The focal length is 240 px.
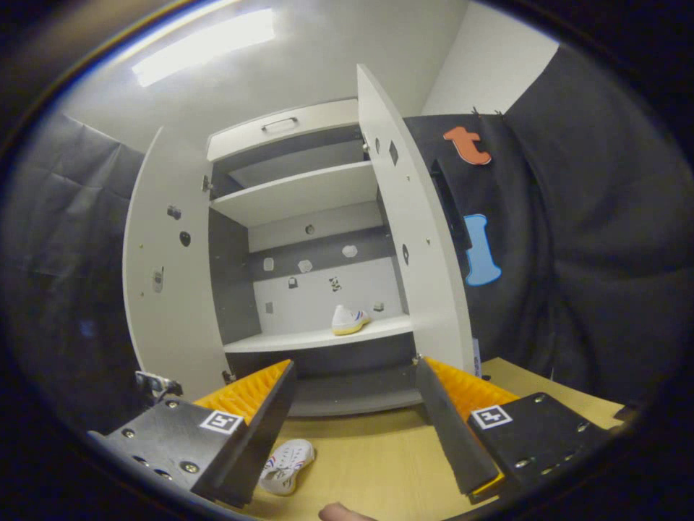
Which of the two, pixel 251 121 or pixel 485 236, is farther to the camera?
pixel 485 236

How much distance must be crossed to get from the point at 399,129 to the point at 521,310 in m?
0.97

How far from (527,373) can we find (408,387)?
1.606ft

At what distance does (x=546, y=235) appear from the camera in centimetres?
76.4

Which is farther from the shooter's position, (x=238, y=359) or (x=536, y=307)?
(x=536, y=307)

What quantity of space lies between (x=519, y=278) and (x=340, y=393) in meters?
0.86

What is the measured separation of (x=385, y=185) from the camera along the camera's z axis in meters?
0.46

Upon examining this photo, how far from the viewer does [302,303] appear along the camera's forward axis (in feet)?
2.60

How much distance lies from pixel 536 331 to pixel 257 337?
45.94 inches

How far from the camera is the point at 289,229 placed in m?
0.84

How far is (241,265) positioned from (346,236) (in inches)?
15.43

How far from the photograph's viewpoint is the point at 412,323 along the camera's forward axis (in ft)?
1.50

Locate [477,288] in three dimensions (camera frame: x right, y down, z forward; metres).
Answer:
(0.529, 0.126, 0.827)

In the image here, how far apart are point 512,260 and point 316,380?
3.050 ft

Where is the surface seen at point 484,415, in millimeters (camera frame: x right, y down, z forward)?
(55, 71, 60)

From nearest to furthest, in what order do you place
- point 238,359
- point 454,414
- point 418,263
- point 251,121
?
point 454,414
point 418,263
point 238,359
point 251,121

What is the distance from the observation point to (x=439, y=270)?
256mm

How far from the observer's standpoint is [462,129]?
0.90 meters

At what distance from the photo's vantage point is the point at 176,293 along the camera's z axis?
1.254 feet

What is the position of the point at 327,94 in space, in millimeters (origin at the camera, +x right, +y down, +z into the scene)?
(-192, -1748, 1616)

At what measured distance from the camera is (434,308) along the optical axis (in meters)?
0.30

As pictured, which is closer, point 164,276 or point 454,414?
point 454,414

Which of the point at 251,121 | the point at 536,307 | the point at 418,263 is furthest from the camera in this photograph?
the point at 536,307
